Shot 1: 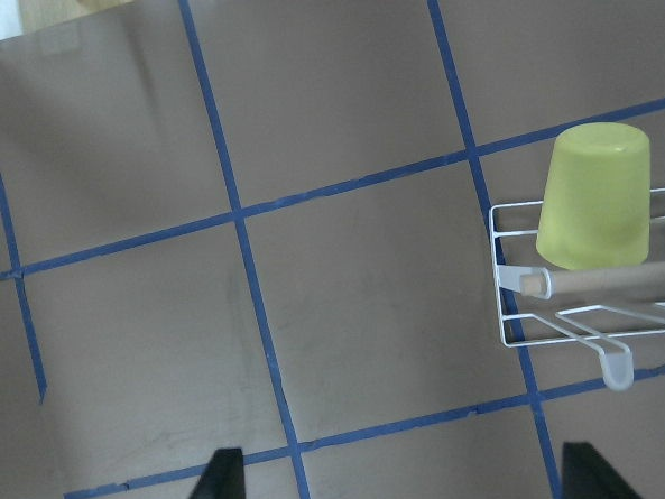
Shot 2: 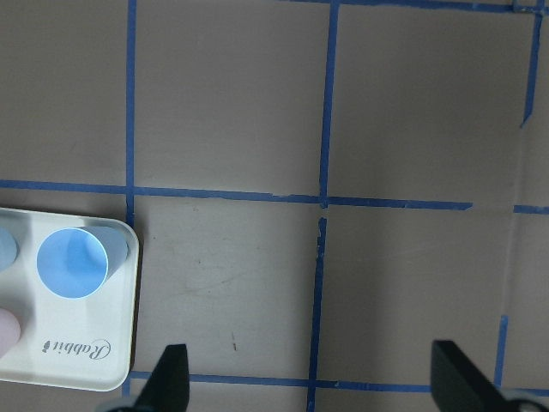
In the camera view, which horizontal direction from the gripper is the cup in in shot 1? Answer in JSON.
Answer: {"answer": "right"}
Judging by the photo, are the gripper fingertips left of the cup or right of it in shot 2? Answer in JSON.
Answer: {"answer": "right"}
